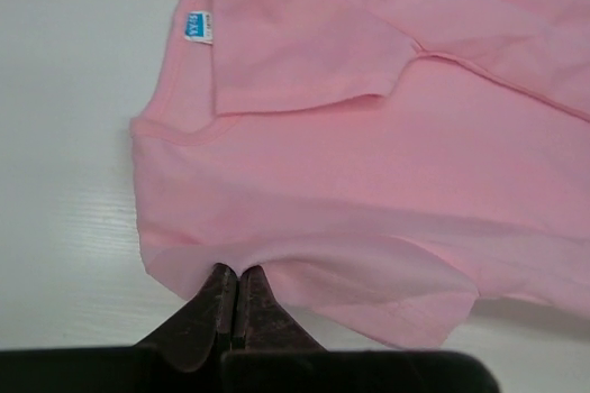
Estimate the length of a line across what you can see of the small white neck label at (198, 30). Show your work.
Real size ≈ 2.4 cm
Opposite edges: (198, 11), (198, 42)
Apparent size = 42 − 11 = 31 px
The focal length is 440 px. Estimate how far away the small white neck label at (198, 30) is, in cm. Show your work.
Depth = focal length × real size / apparent size = 440 × 2.4 / 31 = 34.1 cm
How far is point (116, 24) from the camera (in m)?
0.32
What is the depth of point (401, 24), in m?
0.34
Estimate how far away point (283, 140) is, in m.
0.32
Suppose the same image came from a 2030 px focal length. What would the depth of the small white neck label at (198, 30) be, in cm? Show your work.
Depth = focal length × real size / apparent size = 2030 × 2.4 / 31 = 157.2 cm
